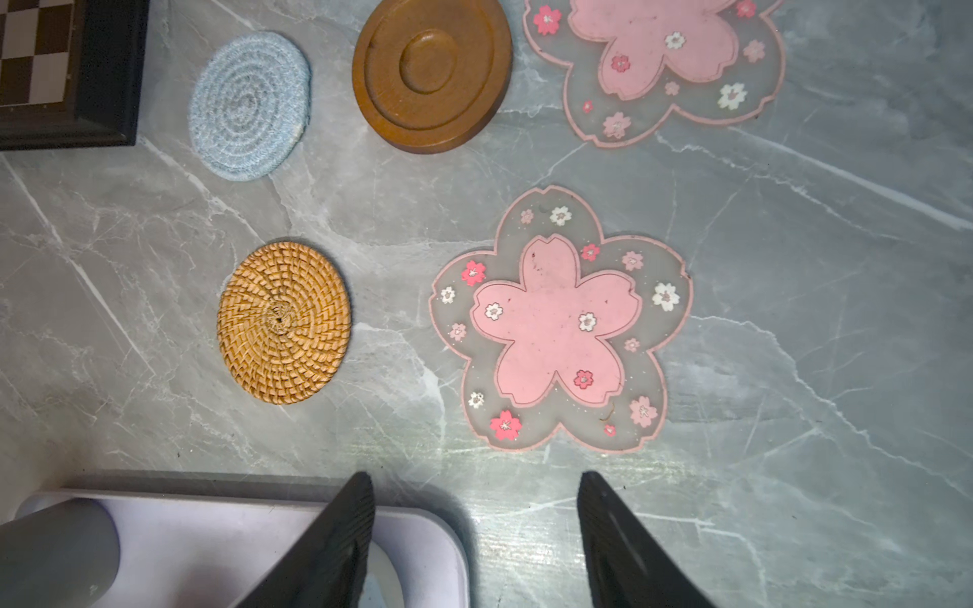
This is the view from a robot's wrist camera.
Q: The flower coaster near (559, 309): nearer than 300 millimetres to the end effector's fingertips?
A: yes
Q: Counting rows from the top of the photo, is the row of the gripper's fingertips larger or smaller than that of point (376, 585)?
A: The row number is smaller for the gripper's fingertips.
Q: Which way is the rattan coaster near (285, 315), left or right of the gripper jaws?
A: Left!
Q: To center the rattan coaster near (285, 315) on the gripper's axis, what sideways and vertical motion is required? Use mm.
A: It's 139 millimetres left and 33 millimetres down.
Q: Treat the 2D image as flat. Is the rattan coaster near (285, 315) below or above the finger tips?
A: In the 2D image, the rattan coaster near (285, 315) is above the finger tips.
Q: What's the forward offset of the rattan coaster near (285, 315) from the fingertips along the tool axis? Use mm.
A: I'd say 151 millimetres.
